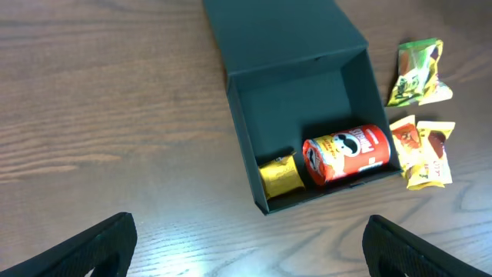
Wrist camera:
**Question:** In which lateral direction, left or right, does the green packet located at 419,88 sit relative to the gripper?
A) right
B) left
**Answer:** A)

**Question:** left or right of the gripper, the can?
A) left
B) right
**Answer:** B)

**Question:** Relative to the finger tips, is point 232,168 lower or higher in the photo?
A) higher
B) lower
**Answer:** A)

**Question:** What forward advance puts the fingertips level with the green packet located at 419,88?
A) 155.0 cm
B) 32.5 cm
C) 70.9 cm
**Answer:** B)

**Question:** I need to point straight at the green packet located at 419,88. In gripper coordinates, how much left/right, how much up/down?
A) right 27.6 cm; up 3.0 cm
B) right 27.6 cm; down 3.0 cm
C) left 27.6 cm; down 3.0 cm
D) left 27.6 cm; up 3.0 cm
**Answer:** B)

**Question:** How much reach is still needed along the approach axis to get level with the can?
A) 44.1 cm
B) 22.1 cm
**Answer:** B)

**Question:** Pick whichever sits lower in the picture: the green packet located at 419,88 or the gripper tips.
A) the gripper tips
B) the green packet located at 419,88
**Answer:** A)

